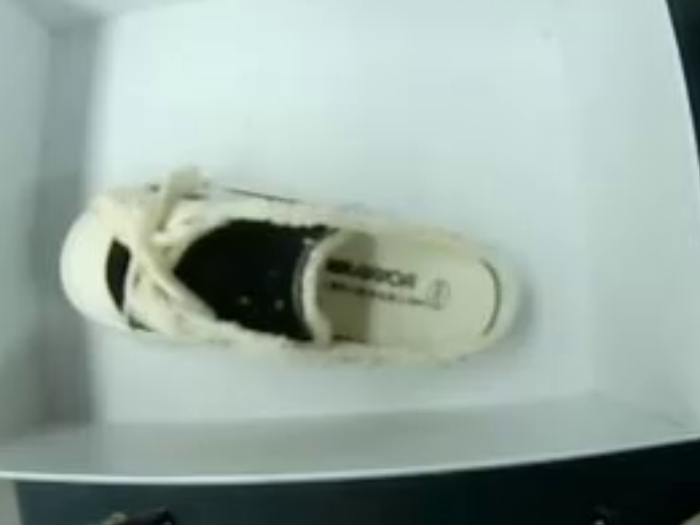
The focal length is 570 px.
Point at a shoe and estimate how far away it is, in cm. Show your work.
Location: (183, 258)
Endpoints: (273, 348), (305, 204)
Apparent size = √((305 - 273)² + (348 - 204)²) = 148 px
Real size ≈ 7.2 cm
Depth = focal length · real size / apparent size = 570 · 7.2 / 148 = 27.7 cm
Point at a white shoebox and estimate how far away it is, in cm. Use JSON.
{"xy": [414, 30], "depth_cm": 34.0}
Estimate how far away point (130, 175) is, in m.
0.337
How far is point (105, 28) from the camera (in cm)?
33.4
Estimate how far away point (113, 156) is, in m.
0.336
